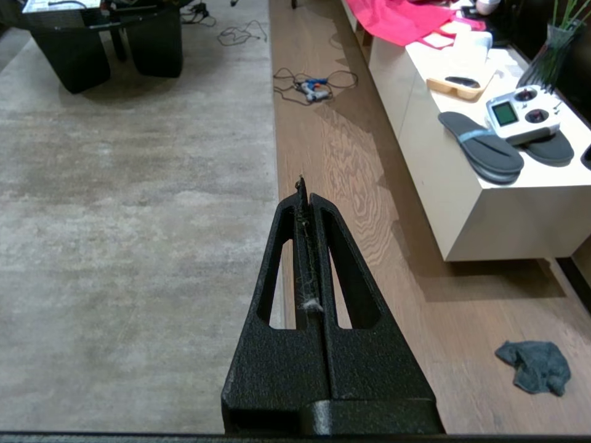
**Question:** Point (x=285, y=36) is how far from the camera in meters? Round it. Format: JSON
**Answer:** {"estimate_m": 2.4}

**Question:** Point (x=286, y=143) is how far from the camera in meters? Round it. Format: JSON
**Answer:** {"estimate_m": 1.7}

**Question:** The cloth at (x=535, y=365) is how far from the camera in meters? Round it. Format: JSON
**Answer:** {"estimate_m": 1.0}

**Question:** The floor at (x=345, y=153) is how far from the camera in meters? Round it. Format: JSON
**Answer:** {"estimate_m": 1.7}

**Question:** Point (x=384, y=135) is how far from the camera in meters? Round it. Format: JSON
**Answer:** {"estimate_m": 1.7}

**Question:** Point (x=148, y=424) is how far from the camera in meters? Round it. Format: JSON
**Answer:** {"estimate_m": 0.9}

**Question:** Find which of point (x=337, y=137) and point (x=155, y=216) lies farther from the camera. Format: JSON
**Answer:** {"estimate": "point (x=337, y=137)"}

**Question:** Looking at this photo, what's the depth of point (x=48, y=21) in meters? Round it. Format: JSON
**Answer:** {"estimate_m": 1.5}

